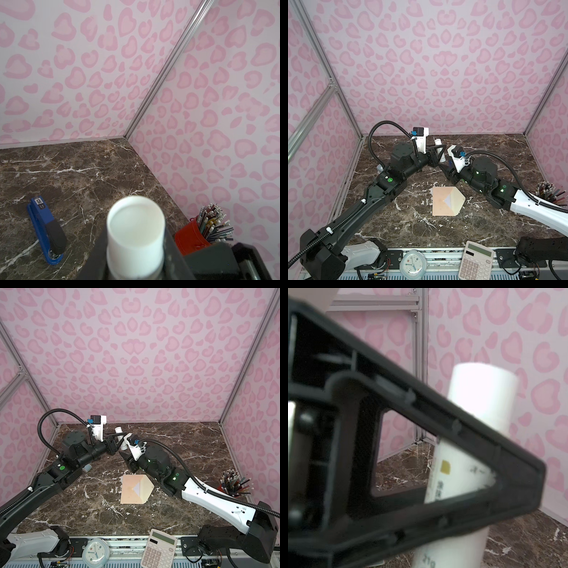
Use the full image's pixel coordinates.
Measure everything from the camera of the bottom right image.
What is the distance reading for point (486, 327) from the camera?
610mm

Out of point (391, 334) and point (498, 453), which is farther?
point (391, 334)

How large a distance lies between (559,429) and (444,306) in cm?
42.8

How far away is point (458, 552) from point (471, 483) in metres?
0.022

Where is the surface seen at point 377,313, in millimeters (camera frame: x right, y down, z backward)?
(-130, -275, -672)

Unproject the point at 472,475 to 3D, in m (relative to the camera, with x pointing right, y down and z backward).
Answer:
(0.014, 0.014, -0.075)

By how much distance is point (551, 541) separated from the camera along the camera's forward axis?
488mm

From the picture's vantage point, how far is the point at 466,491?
7.6cm

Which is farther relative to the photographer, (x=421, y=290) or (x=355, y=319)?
(x=421, y=290)

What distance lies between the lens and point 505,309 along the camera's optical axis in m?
0.565

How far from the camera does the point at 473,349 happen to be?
0.651 metres

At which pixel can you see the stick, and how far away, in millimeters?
[484, 390], 79 millimeters

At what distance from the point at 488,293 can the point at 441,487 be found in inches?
23.89

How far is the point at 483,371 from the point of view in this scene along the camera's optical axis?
0.079m

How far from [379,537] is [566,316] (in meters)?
0.547

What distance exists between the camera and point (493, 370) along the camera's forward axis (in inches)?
3.11

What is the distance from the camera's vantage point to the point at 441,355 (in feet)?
2.440

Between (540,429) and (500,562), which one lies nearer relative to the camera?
(500,562)
